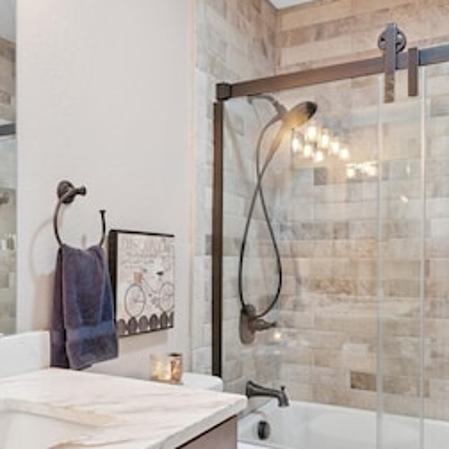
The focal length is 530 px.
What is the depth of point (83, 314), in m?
1.539
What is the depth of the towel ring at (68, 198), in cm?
156.5
